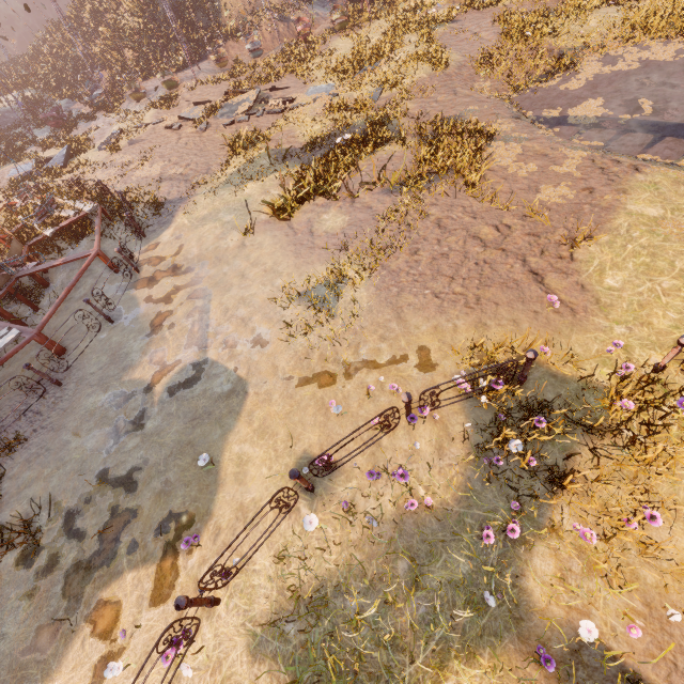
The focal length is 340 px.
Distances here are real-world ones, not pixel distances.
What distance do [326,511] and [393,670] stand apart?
203 cm

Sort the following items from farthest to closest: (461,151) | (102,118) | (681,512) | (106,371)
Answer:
(102,118), (461,151), (106,371), (681,512)

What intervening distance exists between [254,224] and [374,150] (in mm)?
4812

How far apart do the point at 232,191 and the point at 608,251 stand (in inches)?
439

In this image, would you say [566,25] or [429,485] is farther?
[566,25]

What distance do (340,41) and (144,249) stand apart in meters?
19.3

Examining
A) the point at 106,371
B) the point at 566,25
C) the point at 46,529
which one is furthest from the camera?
the point at 566,25

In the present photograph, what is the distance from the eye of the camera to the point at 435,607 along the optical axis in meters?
4.36

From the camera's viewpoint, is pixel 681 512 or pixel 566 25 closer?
pixel 681 512

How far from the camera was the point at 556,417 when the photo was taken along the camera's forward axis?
5.23m

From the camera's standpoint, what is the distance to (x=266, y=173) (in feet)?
39.9

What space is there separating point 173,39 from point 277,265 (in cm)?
2933

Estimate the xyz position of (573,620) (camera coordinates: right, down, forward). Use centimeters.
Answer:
(288, 346, 425)

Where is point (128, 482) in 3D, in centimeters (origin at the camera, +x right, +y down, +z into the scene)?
(-404, 266, 648)

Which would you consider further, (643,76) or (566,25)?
(566,25)

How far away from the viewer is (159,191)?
13.2 metres

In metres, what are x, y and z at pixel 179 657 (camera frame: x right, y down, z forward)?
(-2.22, 4.29, 4.65)

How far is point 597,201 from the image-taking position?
26.2ft

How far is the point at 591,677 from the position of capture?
13.1 feet

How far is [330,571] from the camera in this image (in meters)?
4.92

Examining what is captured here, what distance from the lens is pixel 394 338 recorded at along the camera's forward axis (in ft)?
23.0

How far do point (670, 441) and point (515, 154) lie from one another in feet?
27.6

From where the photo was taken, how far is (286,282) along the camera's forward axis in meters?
8.41
